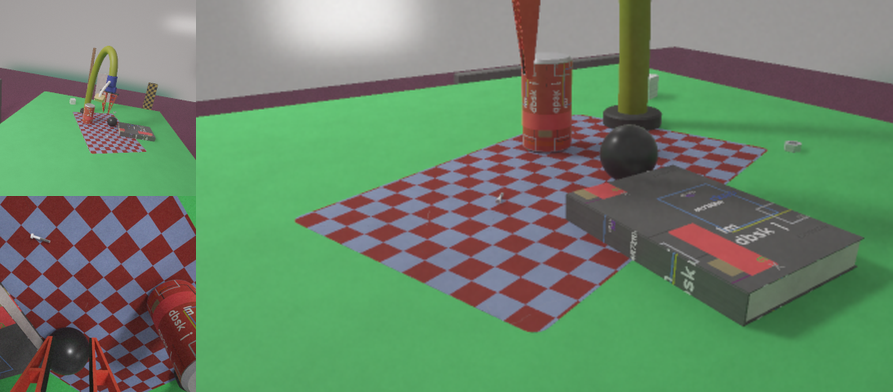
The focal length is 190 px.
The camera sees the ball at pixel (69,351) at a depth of 23.8 centimeters.
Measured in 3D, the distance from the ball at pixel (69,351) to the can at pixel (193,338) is 14.0 centimeters.
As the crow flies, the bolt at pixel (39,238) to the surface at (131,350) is 22.9 centimeters.
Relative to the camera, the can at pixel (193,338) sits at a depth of 17.2 centimeters.
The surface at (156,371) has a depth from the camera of 35.4 centimeters.
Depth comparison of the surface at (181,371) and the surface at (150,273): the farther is the surface at (150,273).
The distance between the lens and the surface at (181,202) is 20.5 centimeters.
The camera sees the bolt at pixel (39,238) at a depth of 21.1 centimeters.
